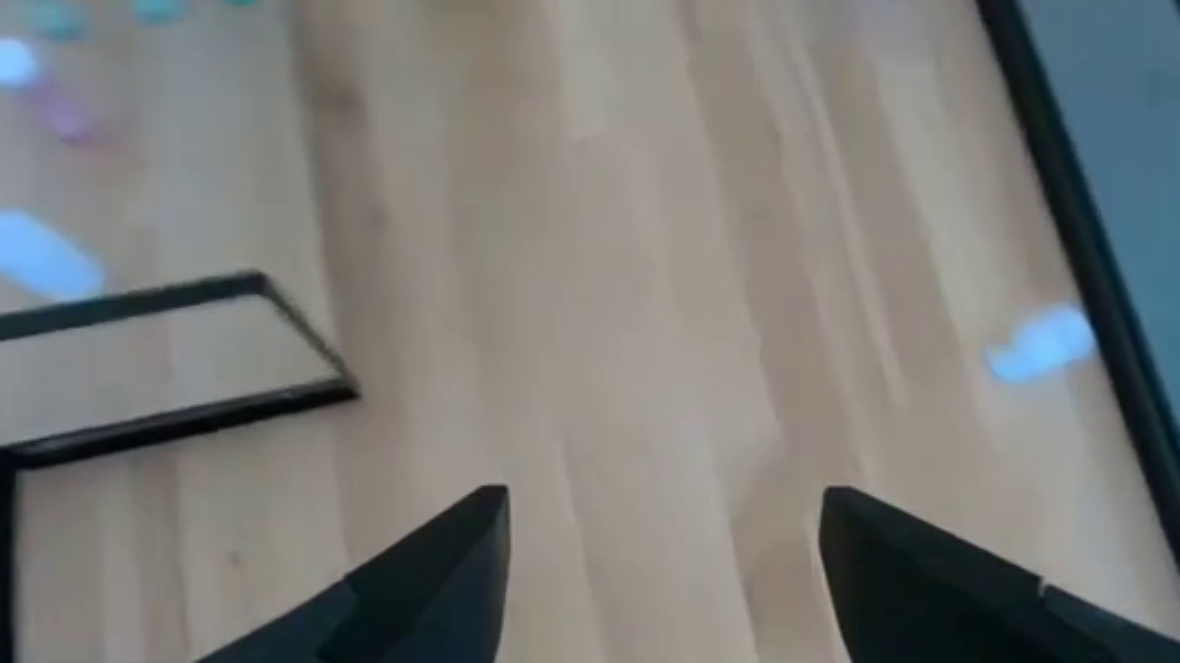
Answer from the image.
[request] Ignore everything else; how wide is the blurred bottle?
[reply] About 4 cm.
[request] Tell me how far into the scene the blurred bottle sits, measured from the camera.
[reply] Roughly 51 cm.
